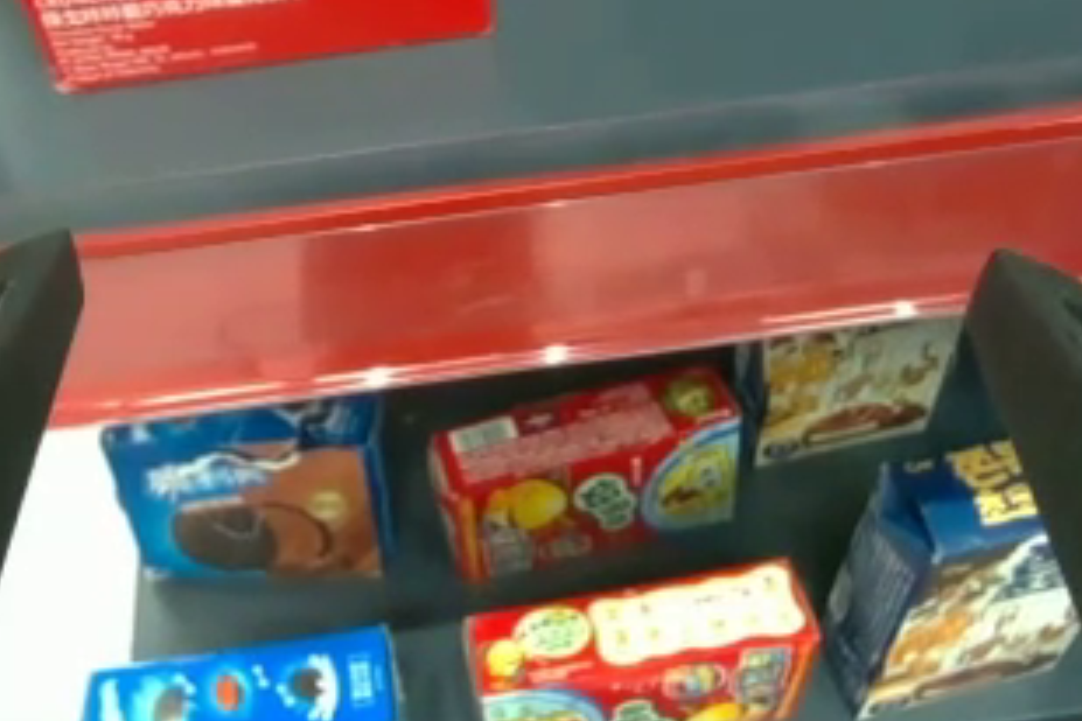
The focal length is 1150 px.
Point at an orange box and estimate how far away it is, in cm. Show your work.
Position in the image: (632, 666)
Opposite edges: (483, 695), (817, 633)
Size in pixels = √((817 − 483)² + (695 − 633)²) = 340 px
Physical size ≈ 13.3 cm
Distance = focal length × physical size ÷ size in pixels = 1150 × 13.3 ÷ 340 = 45.0 cm
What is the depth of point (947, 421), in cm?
58.0
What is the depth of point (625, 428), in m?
0.510
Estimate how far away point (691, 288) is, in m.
0.213
